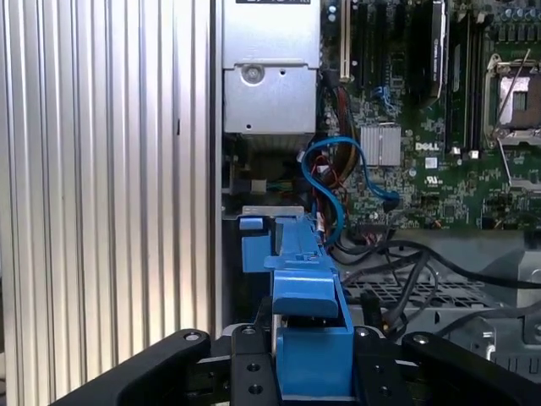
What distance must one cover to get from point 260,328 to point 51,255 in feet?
1.251

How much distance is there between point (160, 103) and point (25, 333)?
0.321 m

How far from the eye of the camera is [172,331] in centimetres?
39.8

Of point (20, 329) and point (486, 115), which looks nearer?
point (486, 115)

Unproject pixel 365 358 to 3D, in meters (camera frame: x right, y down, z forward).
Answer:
(0.029, 0.046, 0.101)

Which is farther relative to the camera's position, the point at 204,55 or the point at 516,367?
the point at 204,55

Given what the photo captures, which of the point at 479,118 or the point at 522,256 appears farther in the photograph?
the point at 479,118

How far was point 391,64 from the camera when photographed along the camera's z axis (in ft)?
1.201

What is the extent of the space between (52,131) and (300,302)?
1.334 ft

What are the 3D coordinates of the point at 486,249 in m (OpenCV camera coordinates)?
(0.255, 0.050, 0.391)

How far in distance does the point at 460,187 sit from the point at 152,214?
0.356m

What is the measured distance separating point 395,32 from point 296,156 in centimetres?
17.4

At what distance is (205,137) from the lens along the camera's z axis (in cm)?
39.1

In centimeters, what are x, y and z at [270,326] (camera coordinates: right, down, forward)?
(0.0, 4.3, 12.2)

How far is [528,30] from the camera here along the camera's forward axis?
36.3cm

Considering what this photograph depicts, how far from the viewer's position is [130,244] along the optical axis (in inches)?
15.73

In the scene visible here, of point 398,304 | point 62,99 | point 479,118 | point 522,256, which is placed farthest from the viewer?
point 62,99

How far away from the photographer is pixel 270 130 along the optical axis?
228 mm

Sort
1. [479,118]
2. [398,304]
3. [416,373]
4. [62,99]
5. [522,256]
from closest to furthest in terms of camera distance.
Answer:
[416,373] → [398,304] → [522,256] → [479,118] → [62,99]

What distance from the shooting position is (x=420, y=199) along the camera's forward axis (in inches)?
14.79

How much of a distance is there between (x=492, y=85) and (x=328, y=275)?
37.3 centimetres

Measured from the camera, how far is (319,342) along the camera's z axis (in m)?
0.104

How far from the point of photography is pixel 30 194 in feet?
1.299
